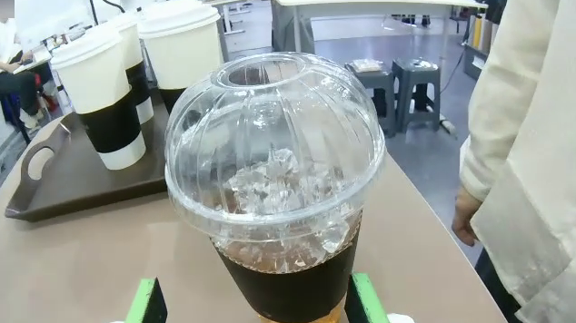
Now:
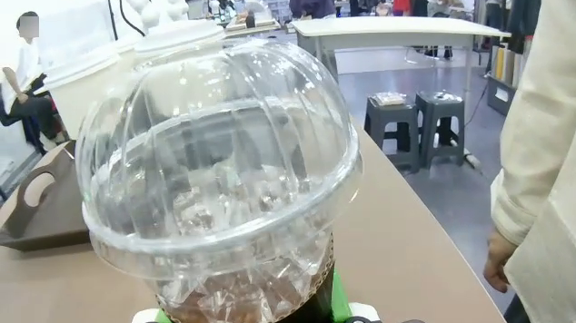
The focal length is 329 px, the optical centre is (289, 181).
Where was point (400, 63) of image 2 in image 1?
[377, 30]
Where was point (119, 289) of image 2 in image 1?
[132, 246]
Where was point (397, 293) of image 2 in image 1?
[376, 235]
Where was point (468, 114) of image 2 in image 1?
[444, 81]
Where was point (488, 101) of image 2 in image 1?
[464, 68]
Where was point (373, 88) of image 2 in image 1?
[350, 54]
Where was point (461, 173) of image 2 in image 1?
[437, 138]
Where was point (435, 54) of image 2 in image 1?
[413, 22]
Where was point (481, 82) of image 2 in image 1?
[458, 50]
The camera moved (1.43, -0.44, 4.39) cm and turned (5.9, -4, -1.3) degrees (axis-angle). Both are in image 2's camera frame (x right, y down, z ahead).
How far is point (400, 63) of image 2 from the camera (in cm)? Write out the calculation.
Same point in image 1: (377, 30)
Lens distortion: too large to triangulate
Estimated depth ~ 408.6 cm
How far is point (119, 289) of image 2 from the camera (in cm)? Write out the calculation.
Same point in image 1: (132, 246)
Lens distortion: too large to triangulate
Estimated depth ~ 25.0 cm
